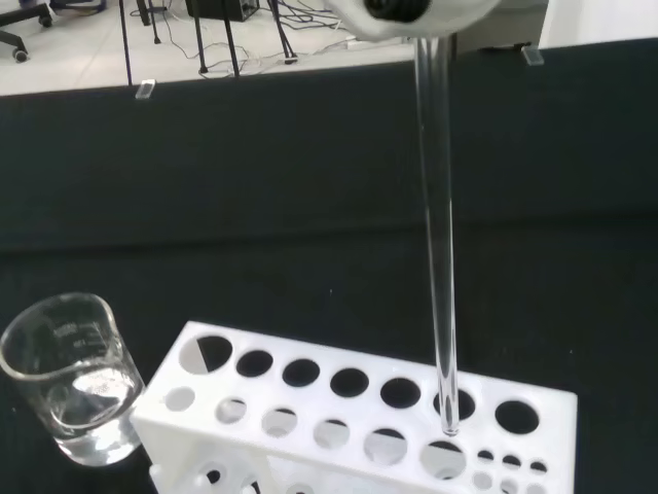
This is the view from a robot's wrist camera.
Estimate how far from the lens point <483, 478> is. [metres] 0.30 m.
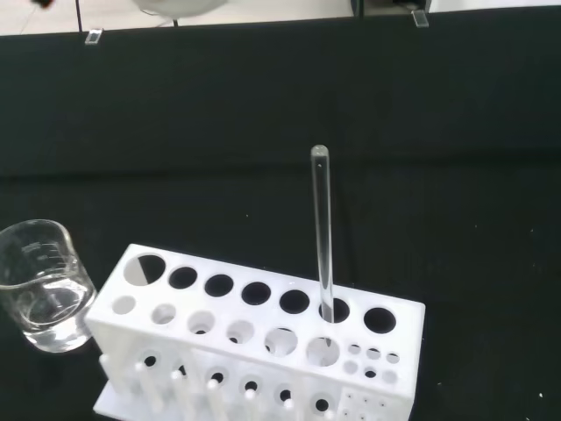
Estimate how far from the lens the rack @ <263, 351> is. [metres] 0.35 m.
